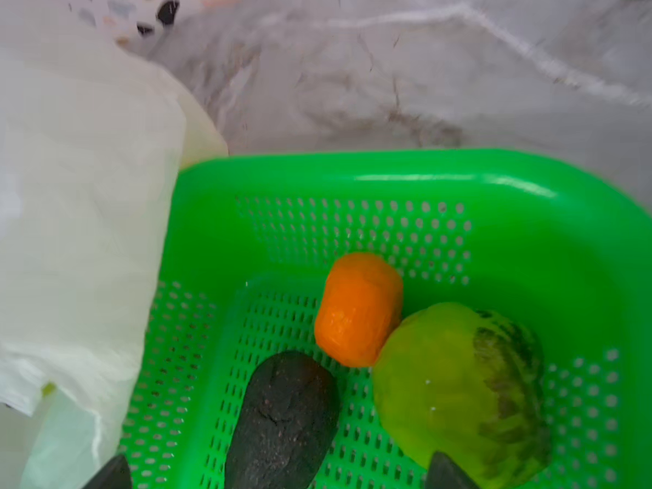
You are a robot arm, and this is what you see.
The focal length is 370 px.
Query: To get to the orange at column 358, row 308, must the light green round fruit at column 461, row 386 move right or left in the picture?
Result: Left
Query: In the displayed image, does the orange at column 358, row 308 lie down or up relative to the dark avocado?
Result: Up
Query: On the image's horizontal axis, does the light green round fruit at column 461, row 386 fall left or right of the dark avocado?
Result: Right
